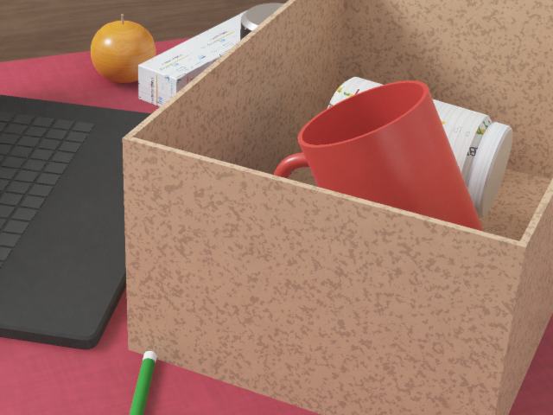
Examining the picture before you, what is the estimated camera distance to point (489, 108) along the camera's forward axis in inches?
41.85

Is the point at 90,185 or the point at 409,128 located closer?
the point at 409,128

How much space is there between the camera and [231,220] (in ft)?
2.474

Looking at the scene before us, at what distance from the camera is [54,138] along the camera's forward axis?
1075 millimetres

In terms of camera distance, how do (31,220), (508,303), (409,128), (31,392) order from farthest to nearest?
(31,220) > (31,392) > (409,128) > (508,303)

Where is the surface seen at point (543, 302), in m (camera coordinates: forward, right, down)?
(0.828, 0.183, 0.065)

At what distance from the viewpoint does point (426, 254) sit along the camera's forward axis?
2.310 ft

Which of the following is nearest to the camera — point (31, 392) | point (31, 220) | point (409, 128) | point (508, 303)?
point (508, 303)

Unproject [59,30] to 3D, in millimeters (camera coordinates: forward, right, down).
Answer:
(1426, -257, -209)

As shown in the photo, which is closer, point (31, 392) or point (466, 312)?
point (466, 312)

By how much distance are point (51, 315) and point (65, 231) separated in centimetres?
10.9

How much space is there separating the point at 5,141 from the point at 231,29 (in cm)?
28.3

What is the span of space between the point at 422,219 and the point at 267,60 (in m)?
0.289

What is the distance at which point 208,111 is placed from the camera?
2.825ft

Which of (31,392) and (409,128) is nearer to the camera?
(409,128)

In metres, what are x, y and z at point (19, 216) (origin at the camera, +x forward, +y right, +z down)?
(0.964, -0.206, 0.007)

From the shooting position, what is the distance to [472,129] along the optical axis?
34.63 inches

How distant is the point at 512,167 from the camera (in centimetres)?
108.1

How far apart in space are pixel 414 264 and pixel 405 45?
15.75 inches

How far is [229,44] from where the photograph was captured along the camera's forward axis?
47.33 inches

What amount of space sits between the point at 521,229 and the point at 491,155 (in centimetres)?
14.8

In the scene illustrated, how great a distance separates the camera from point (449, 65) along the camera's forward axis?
1059 mm

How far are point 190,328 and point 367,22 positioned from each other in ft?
1.259
